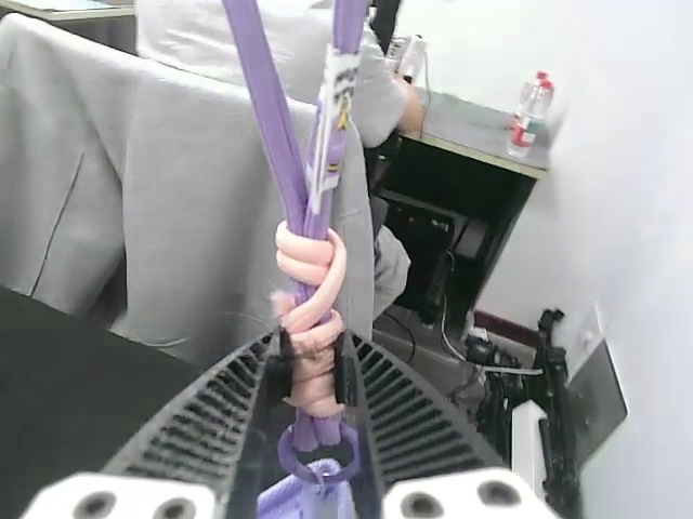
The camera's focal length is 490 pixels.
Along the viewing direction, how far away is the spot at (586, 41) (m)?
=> 1.33 m
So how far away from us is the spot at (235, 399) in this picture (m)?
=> 0.10 m
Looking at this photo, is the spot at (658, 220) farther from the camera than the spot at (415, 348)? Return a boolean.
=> false
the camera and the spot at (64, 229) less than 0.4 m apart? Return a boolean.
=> false
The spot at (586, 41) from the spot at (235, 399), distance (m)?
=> 1.53 m
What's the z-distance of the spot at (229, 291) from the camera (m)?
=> 0.58 m
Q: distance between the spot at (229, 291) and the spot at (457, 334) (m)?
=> 1.16 m
